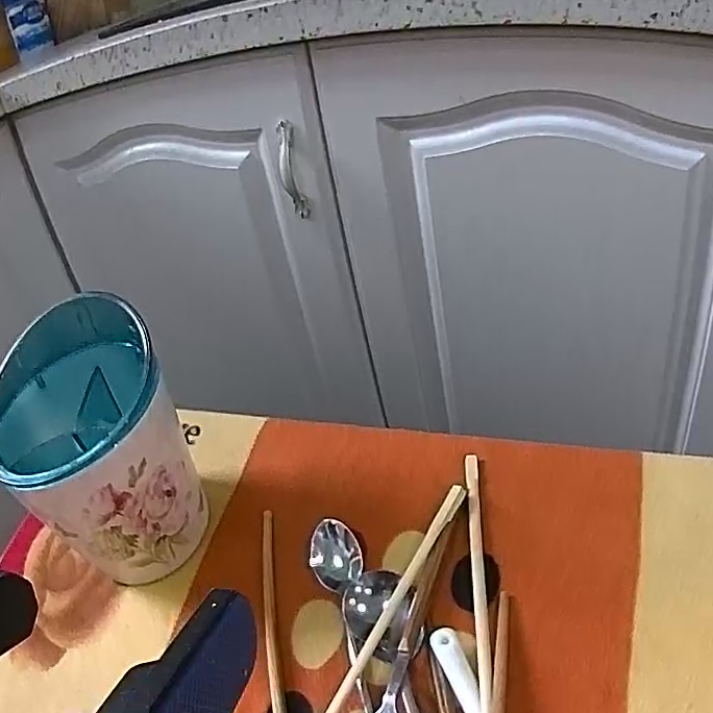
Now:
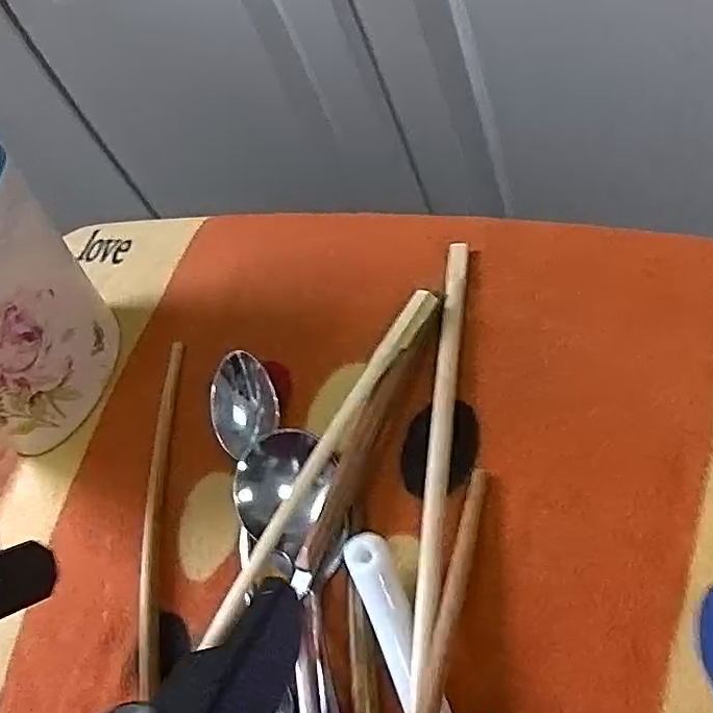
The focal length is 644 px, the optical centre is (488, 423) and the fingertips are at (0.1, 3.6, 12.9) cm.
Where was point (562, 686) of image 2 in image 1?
[569, 711]
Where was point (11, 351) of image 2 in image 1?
[157, 503]
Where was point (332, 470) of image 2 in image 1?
[411, 596]
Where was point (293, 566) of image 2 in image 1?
[393, 654]
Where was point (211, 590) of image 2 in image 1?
[325, 675]
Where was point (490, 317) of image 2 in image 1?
[497, 502]
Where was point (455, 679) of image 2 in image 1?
[507, 711]
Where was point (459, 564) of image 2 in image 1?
[500, 646]
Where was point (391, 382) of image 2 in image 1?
[443, 542]
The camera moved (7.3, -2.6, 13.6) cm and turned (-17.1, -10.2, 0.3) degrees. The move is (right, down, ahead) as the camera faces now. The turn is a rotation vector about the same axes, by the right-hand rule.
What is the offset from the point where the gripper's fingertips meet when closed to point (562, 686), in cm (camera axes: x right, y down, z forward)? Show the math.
Same point in image 1: (569, 711)
Lens distortion: too large to triangulate
Depth ≈ 17.2 cm
Right of the camera ≈ 2.1 cm
Down from the camera ≈ 7.5 cm
Offset = (right, down, depth) - fingertips = (2.1, 7.5, 17.2) - (0.1, 3.6, 12.9) = (2.0, 3.9, 4.3) cm
Between the fingers? no
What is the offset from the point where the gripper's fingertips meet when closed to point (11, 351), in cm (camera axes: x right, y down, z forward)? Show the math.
Same point in image 1: (157, 503)
Lens distortion: too large to triangulate
Depth ≈ 21.2 cm
Right of the camera ≈ -19.7 cm
Down from the camera ≈ -3.0 cm
Offset = (right, down, depth) - fingertips = (-19.7, -3.0, 21.2) - (0.1, 3.6, 12.9) = (-19.8, -6.6, 8.3) cm
Between the fingers? no
